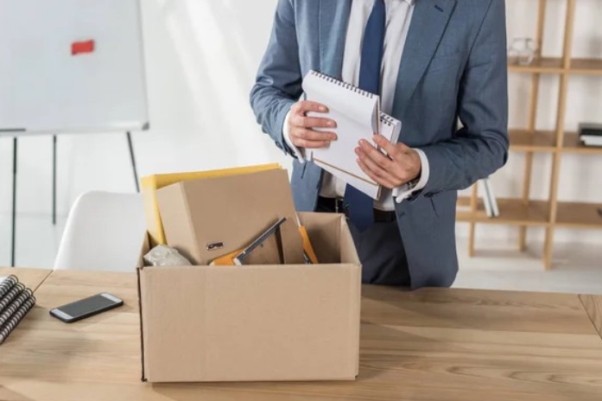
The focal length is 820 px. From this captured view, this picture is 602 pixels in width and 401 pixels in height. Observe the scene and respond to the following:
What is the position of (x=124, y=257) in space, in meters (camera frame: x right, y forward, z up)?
(-0.45, 2.10, -0.15)

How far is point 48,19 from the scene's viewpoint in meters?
3.67

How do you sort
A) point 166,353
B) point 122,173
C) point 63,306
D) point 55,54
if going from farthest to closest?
point 122,173
point 55,54
point 63,306
point 166,353

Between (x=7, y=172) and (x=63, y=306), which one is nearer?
(x=63, y=306)

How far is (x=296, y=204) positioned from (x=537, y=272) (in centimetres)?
228

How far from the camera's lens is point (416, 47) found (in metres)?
1.78

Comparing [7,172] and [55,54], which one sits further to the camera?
[7,172]

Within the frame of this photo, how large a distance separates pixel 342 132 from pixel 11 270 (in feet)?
2.50

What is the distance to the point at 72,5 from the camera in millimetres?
3655

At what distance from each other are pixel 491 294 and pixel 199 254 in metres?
0.65

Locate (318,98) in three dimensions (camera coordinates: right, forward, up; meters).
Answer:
(0.03, 1.59, 0.20)

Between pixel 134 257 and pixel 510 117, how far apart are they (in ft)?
8.42

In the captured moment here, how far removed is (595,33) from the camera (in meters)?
3.99

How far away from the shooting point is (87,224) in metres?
2.11

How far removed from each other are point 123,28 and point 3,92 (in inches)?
24.1

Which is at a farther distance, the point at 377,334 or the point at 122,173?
the point at 122,173

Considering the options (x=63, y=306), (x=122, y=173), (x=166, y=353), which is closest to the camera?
(x=166, y=353)

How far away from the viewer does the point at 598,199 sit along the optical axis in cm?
418

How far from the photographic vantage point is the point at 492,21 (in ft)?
5.84

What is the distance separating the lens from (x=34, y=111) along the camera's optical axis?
371 centimetres

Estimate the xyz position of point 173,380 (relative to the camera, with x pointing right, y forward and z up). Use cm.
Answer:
(-20, 127, -28)

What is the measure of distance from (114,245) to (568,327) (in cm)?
115

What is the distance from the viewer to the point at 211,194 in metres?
1.32
